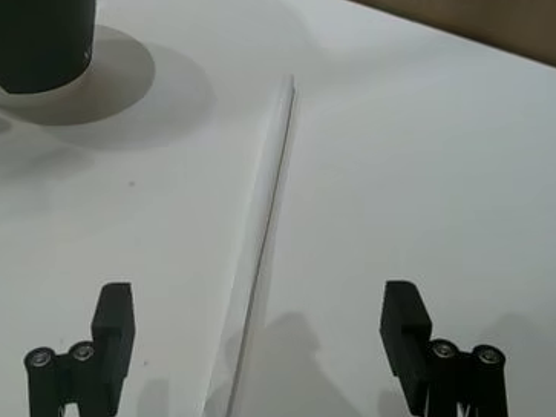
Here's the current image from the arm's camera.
The image puts the surface at x=527, y=106 at a depth of 351 millimeters.
Taking depth into account, the straw at x=264, y=190 and the surface at x=369, y=189 are 50 millimeters apart.
The surface at x=549, y=6 lies at roughly 365 millimeters from the camera.
